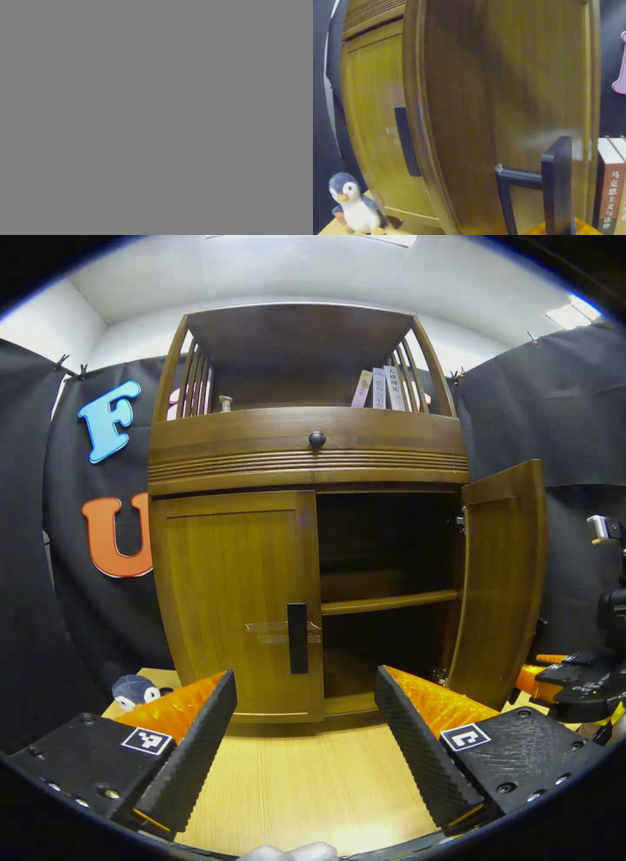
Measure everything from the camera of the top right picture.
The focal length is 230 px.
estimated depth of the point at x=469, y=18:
4.4 inches.
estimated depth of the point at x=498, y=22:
5.1 inches.
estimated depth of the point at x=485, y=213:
5.2 inches.
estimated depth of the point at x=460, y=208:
4.6 inches.
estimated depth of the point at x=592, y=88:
10.8 inches.
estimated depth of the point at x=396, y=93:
16.4 inches.
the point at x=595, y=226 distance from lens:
13.9 inches.
